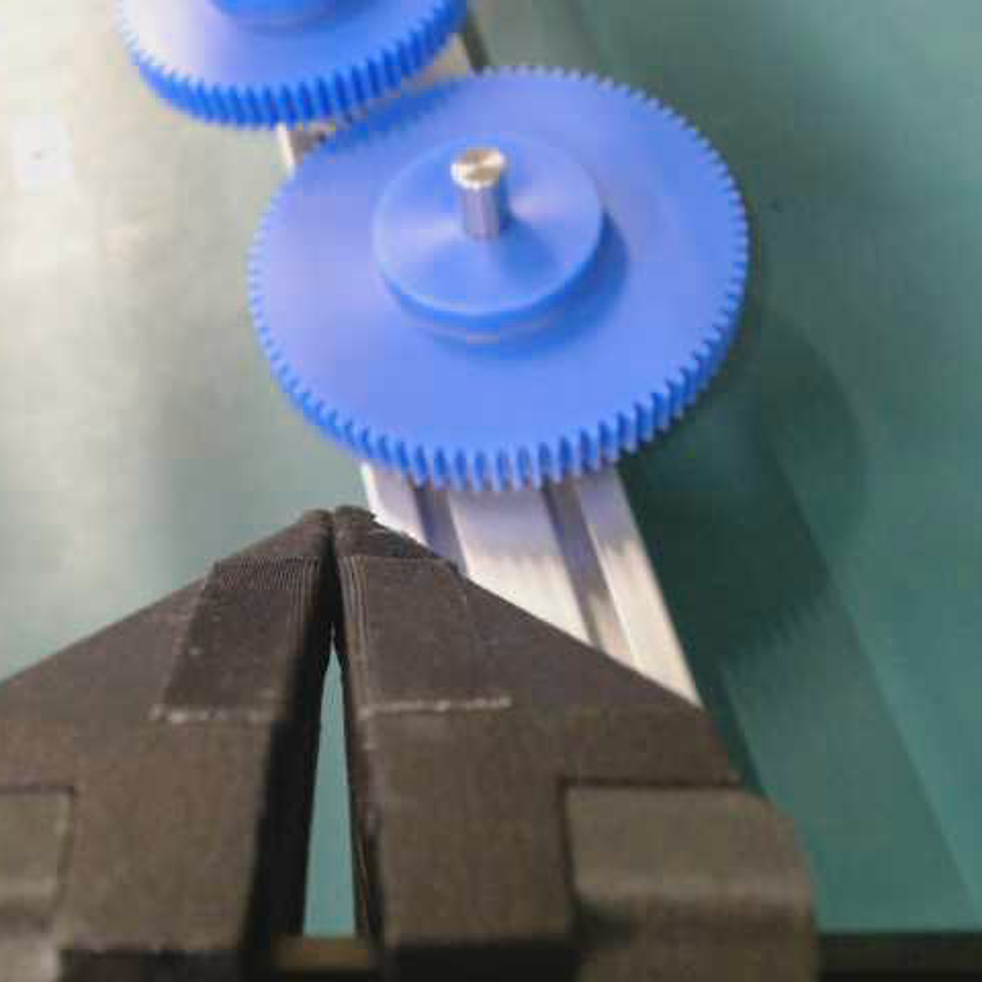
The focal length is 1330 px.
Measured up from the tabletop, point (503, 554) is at 1 inch.
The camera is 12 inches above the tabletop.
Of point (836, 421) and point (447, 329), point (836, 421) is lower.
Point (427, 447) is 2 inches above the tabletop.
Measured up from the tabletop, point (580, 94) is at 2 inches.
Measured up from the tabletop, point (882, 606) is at 0 inches.
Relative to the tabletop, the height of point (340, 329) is 2 inches.
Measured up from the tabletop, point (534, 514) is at 1 inch.
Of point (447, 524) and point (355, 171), point (447, 524) is lower.
